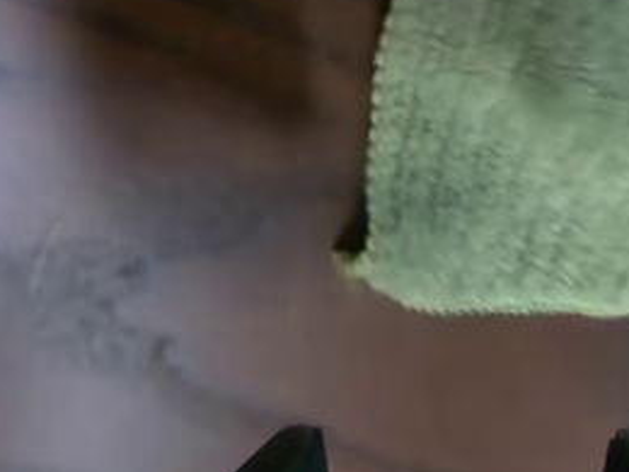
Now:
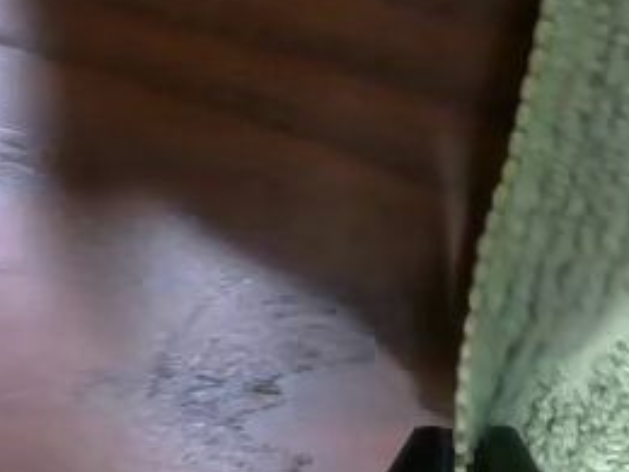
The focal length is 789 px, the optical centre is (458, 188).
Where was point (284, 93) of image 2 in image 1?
[146, 19]
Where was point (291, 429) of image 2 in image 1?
[155, 312]
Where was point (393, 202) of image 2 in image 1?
[231, 111]
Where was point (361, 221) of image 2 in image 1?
[207, 126]
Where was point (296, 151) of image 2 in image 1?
[156, 66]
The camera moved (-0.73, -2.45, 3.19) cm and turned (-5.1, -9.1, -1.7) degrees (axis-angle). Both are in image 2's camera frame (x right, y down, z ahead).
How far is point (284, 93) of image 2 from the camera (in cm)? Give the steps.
Match in image 1: (146, 19)
Lens distortion: small
With the camera's turn undone = (146, 19) rotated by (5.1, 9.1, 1.7) degrees = (284, -53)
Shift in y = -53 - 93 = -146 px
Pixels from centre = -53 - 188 = -241 px
Depth = (focal length × move down - pixels from centre × move ahead) / shift = (789 × (-2.45) - (-241) × 3.19) / (-146) = (-1933.05 - (-768.79)) / (-146) = -1164.26 / (-146) = 8.0 cm
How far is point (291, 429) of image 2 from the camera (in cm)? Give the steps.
Match in image 1: (155, 312)
Lens distortion: small
With the camera's turn undone = (155, 312) rotated by (5.1, 9.1, 1.7) degrees = (291, 230)
Shift in y = 230 - 429 = -199 px
Pixels from centre = 230 - 188 = 42 px
Depth = (focal length × move down - pixels from centre × move ahead) / shift = (789 × (-2.45) - 42 × 3.19) / (-199) = (-1933.05 - 133.98) / (-199) = -2067.03 / (-199) = 10.4 cm
